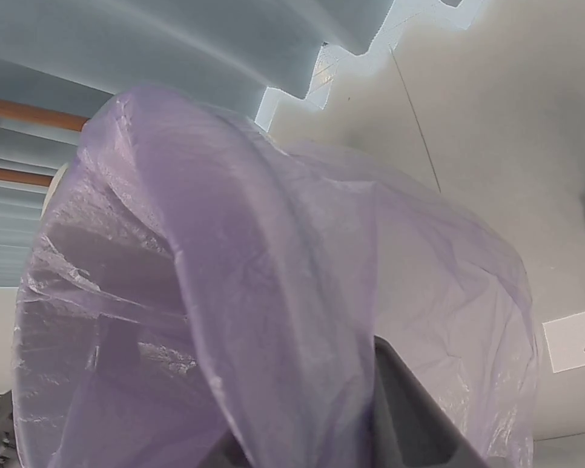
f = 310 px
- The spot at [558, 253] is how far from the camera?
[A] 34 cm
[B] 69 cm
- [A]
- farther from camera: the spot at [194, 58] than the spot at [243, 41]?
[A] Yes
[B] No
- [A]
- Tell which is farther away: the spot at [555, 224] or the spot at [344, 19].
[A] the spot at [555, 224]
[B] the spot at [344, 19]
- [B]
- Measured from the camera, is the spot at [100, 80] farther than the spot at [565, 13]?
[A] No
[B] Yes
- [B]
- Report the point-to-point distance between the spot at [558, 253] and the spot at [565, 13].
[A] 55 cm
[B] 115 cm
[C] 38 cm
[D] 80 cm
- [C]
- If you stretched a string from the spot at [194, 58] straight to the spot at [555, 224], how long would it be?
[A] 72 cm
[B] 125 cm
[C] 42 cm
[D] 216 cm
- [A]
